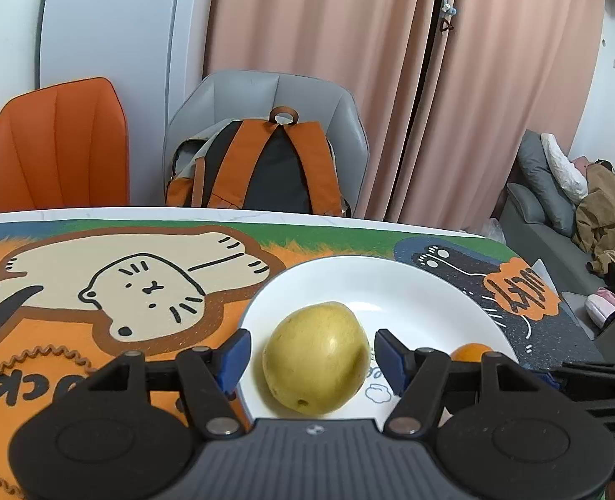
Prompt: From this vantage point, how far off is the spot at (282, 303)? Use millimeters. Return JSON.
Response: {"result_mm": 216}

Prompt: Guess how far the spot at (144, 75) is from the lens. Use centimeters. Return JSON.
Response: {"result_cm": 71.2}

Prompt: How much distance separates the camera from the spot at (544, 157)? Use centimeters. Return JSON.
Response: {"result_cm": 155.0}

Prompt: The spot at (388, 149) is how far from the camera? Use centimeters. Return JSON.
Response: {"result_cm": 144.2}

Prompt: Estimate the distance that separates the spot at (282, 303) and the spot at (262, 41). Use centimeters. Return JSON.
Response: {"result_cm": 129.7}

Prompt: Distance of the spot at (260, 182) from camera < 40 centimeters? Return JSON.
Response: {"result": false}

